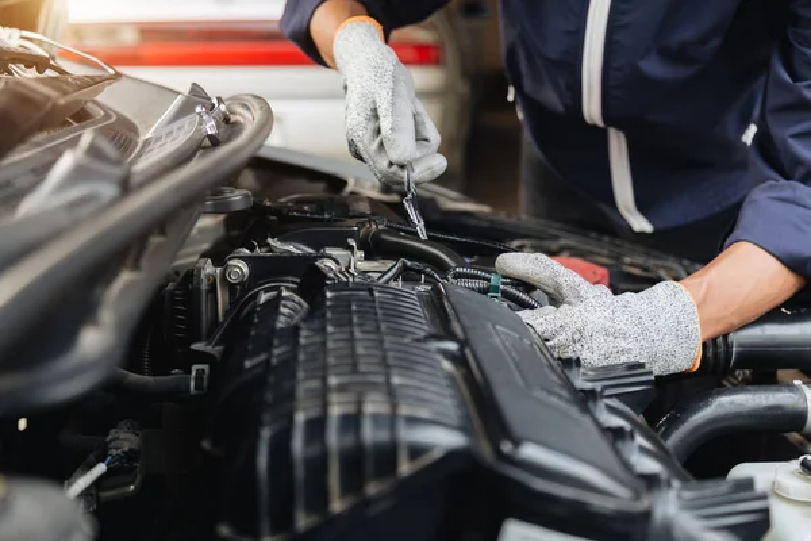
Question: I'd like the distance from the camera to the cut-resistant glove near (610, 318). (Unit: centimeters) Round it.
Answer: 115 cm

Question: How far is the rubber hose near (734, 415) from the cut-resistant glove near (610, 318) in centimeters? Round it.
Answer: 13 cm

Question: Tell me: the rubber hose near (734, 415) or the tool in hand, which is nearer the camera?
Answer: the rubber hose

